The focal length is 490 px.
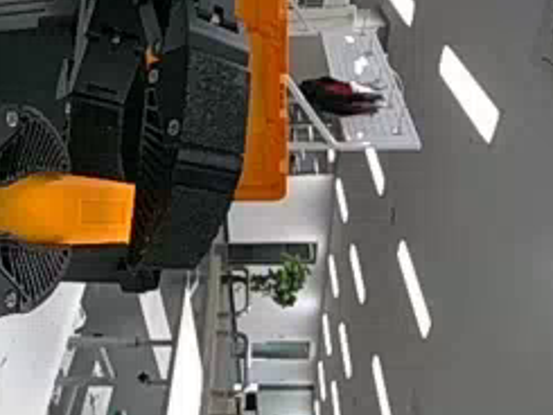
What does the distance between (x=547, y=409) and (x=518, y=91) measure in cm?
209.1

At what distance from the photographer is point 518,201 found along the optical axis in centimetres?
358.7

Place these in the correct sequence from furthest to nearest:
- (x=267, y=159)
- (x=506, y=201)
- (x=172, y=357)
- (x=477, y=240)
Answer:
1. (x=477, y=240)
2. (x=506, y=201)
3. (x=172, y=357)
4. (x=267, y=159)

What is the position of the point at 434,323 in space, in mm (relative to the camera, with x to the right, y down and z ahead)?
(1612, 1204, 5267)

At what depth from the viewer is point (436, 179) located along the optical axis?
5163 millimetres

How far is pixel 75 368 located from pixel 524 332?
9.593 ft

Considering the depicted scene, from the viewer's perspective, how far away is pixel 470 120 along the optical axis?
4.37 metres

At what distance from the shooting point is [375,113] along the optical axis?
1.44 m

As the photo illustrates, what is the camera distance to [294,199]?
991.5 cm

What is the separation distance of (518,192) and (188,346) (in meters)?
2.76

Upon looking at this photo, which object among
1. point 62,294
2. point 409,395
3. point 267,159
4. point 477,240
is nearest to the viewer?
point 62,294

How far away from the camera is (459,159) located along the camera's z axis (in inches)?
180.90

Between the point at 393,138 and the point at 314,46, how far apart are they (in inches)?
19.38

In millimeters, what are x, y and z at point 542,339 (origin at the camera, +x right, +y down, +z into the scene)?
(1672, 838, 3288)

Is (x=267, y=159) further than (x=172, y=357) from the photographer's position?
No

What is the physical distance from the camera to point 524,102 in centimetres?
346.9

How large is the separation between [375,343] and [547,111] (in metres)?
5.14

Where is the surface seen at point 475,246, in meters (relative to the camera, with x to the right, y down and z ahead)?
(1.644, 0.331, 4.297)

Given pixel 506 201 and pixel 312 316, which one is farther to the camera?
pixel 312 316

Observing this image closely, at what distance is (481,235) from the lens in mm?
4164

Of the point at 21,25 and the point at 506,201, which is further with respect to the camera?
the point at 506,201

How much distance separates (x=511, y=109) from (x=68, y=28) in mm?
3784

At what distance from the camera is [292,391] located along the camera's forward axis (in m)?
11.09
